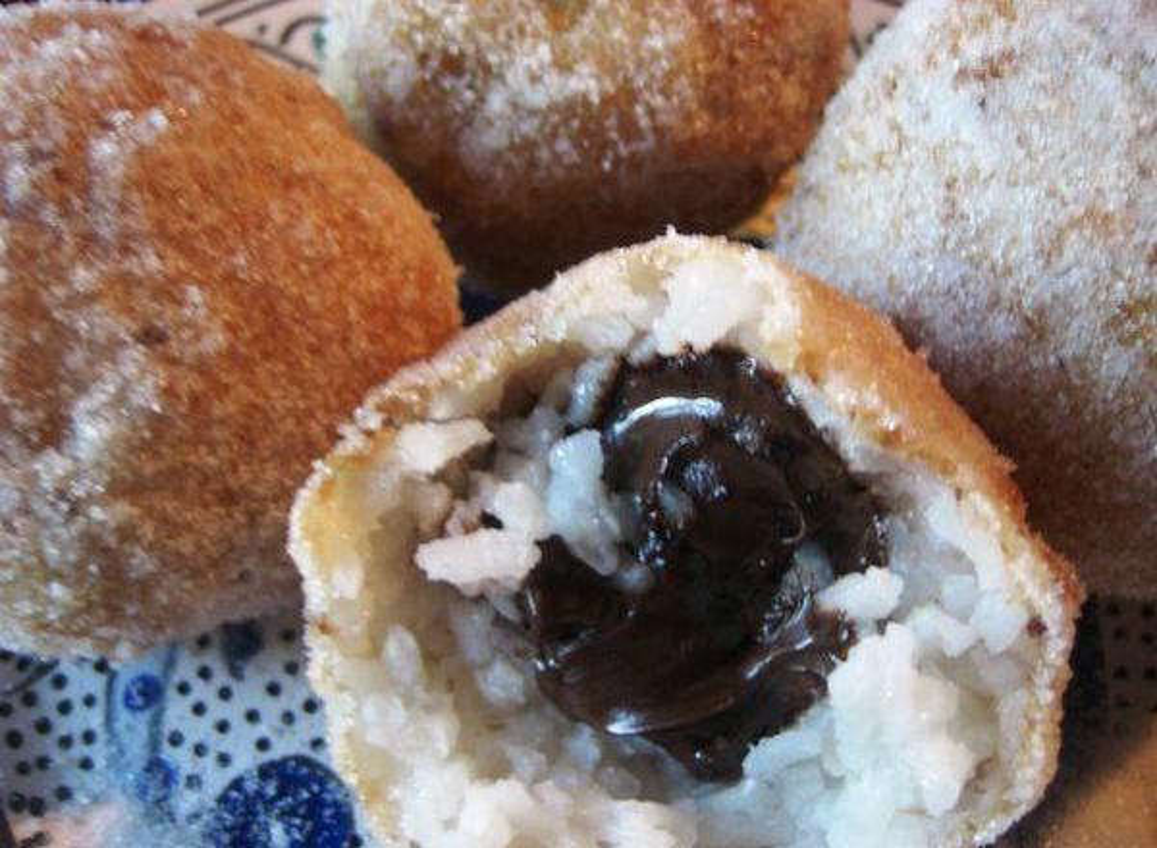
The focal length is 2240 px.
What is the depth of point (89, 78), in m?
0.152
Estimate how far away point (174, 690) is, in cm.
17.2
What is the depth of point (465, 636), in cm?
14.6
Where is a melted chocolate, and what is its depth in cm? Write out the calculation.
Pixel: (706, 567)
Edges: (660, 744), (753, 363)
Size in the image = sqrt((753 - 660)^2 + (744 - 363)^2) = 392 px
Physical size ≈ 2.5 cm
Depth = focal length * physical size / size in the image = 2240 * 2.5 / 392 = 14.3 cm
